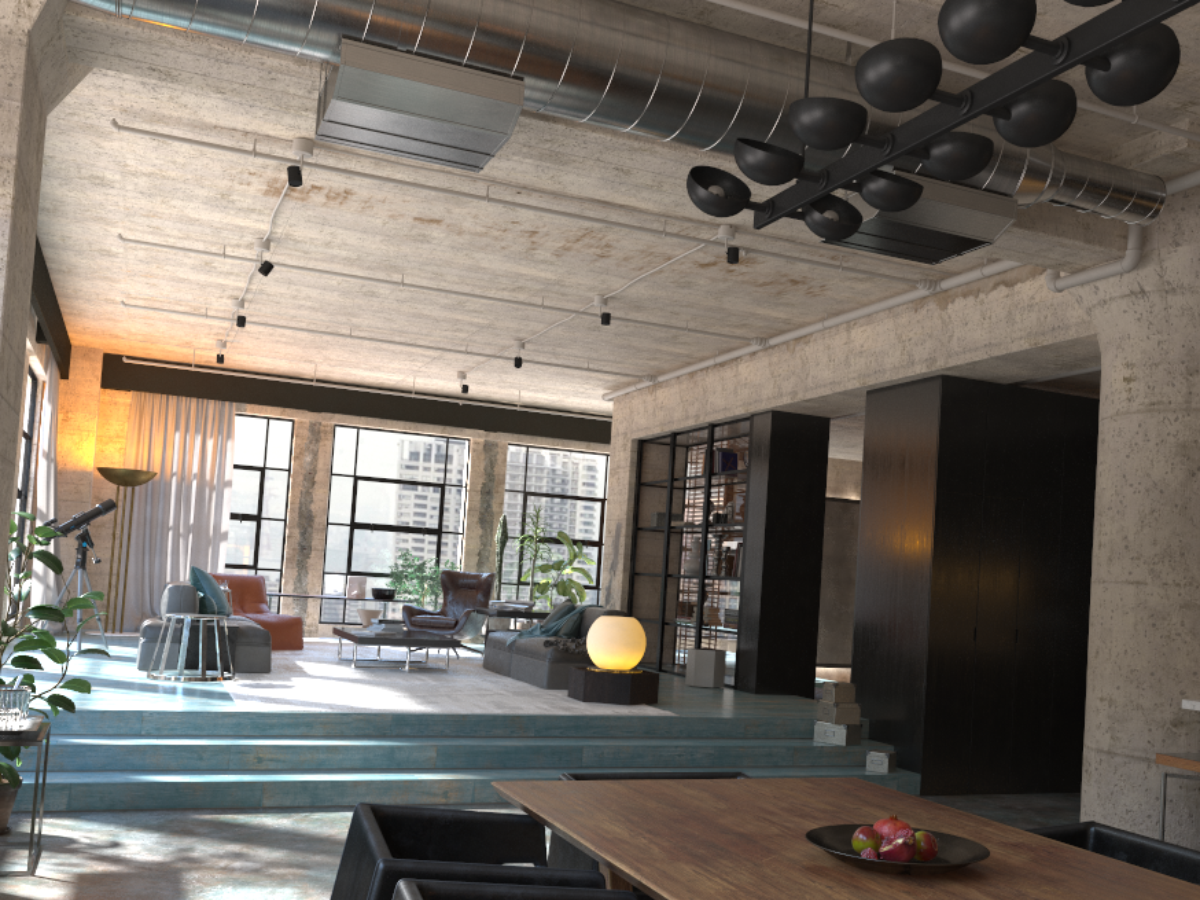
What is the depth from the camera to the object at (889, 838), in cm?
292.1
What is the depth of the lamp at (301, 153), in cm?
660.4
